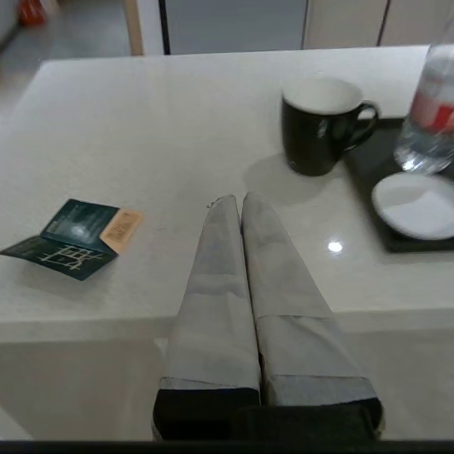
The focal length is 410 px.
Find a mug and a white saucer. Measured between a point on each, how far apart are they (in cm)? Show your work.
Mug: at (325, 104), depth: about 48.5 cm
White saucer: at (424, 203), depth: about 45.8 cm
Gap in the image plane: about 15.6 cm
Depth gap = 48.5 - 45.8 = 2.7 cm
Distance = sqrt(gap in the image plane^2 + depth gap^2) = sqrt(15.6^2 + 2.7^2) = 15.8 cm
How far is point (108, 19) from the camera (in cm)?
370.9
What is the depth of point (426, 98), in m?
0.451
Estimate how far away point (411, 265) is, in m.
0.407
